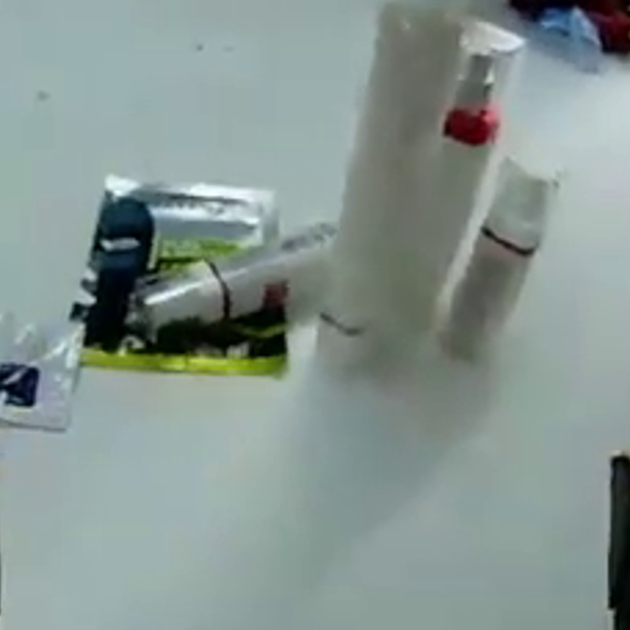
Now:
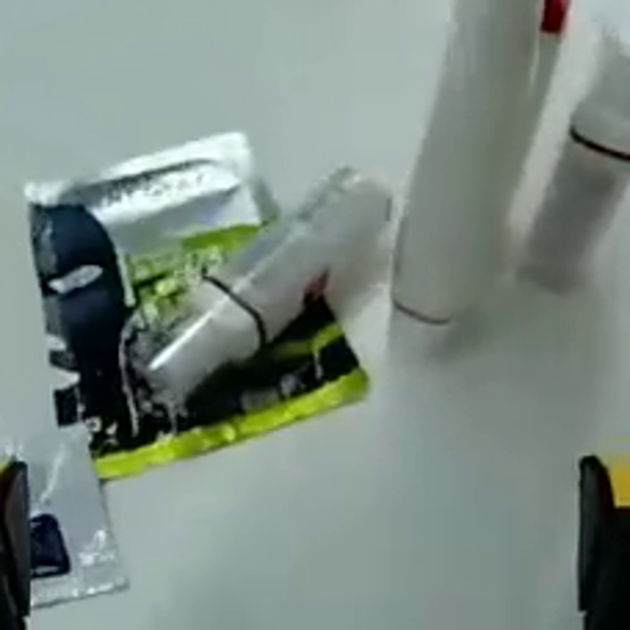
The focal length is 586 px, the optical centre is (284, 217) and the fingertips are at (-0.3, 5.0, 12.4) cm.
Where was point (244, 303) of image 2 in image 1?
[223, 286]
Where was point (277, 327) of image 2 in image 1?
[240, 310]
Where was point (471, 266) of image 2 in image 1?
[370, 289]
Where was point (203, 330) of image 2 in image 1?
[188, 292]
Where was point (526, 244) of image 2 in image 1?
[446, 316]
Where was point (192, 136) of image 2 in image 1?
[240, 183]
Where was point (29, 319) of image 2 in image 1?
[76, 256]
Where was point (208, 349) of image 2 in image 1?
[186, 305]
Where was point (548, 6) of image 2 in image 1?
[464, 122]
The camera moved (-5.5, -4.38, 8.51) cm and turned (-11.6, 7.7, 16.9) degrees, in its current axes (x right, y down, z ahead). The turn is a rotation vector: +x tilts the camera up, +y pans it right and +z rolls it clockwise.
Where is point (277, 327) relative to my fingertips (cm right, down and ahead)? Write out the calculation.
Match in image 1: (240, 310)
Lens distortion: small
With the camera's turn undone = (240, 310) rotated by (11.6, -7.7, -16.9) degrees = (173, 213)
Disparity in y = 213 - 327 = -114 px
Pixels from centre = 213 - 217 = -4 px
Depth = (focal length * move down - pixels from centre * move ahead) / disparity = (586 * (-4.38) - (-4) * 8.51) / (-114) = (-2566.68 - (-34.04)) / (-114) = -2532.64 / (-114) = 22.2 cm
Right of the camera = (x - centre x) * depth / focal length = (277 - 284) * 22.2 / 586 = -0.3 cm
Down from the camera = (y - centre y) * depth / focal length = (327 - 217) * 22.2 / 586 = 4.2 cm
Offset = (right, down, depth) - fingertips = (-0.3, 4.2, 22.2) - (-0.3, 5.0, 12.4) = (0.0, -0.8, 9.8) cm
If I closed now, would that point be between the fingertips? no
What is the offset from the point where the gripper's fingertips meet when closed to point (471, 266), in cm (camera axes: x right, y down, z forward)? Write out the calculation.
Match in image 1: (370, 289)
Lens distortion: small
With the camera's turn undone = (370, 289) rotated by (11.6, -7.7, -16.9) degrees = (291, 155)
Disparity in x = 291 - 471 = -180 px
Pixels from centre = 291 - 284 = 7 px
Depth = (focal length * move right - pixels from centre * move ahead) / disparity = (586 * (-5.5) - 7 * 8.51) / (-180) = (-3223 - 59.57) / (-180) = -3282.57 / (-180) = 18.2 cm
Right of the camera ≈ 6.0 cm
Down from the camera ≈ 1.6 cm
Offset = (right, down, depth) - fingertips = (6.0, 1.6, 18.2) - (-0.3, 5.0, 12.4) = (6.3, -3.4, 5.8) cm
If I closed now, would that point be between the fingertips? no
